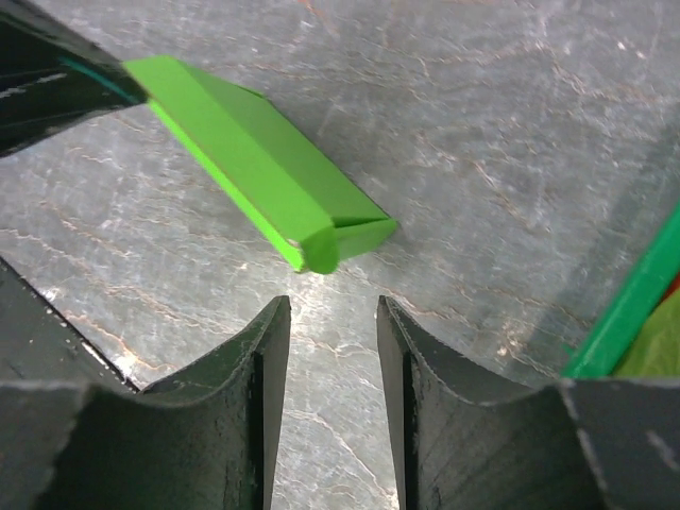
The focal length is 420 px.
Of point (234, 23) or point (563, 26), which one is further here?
point (234, 23)

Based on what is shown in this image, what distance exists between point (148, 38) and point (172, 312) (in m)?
0.21

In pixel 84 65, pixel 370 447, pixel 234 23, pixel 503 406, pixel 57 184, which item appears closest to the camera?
pixel 503 406

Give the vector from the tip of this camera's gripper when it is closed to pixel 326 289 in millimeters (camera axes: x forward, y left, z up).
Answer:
(111, 5, -3)

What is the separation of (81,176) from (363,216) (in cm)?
25.5

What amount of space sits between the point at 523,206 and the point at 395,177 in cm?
7.3

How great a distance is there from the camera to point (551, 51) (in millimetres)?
224

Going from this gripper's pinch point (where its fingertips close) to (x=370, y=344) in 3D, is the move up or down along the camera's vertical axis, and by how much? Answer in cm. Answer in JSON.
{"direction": "down", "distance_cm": 3.6}

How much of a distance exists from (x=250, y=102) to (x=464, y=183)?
0.13 meters

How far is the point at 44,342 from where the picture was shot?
334 millimetres

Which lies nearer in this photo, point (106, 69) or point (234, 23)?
point (106, 69)

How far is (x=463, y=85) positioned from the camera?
0.24 meters

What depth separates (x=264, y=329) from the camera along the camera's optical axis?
0.11m

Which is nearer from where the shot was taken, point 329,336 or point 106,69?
point 106,69

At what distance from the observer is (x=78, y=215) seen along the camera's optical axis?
1.079 ft

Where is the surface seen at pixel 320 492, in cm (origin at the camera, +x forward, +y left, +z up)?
(25.7, 1.1, -14.8)

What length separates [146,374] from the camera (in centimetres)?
30.3

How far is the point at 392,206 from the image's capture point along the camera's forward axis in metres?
0.25

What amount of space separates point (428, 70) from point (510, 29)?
0.160 feet

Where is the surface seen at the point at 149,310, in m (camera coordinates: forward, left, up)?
(0.303, 0.139, -0.040)

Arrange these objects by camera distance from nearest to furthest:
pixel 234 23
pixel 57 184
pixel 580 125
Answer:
pixel 580 125 < pixel 234 23 < pixel 57 184

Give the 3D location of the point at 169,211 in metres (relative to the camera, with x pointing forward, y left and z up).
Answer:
(0.301, 0.123, 0.032)

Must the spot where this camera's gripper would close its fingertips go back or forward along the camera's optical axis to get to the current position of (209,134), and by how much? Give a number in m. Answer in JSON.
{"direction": "forward", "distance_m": 0.028}

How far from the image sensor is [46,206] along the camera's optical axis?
0.34m

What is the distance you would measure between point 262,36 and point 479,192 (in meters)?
0.18

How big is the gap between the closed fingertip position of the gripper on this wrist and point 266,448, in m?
0.06

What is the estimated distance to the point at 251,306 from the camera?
277 mm
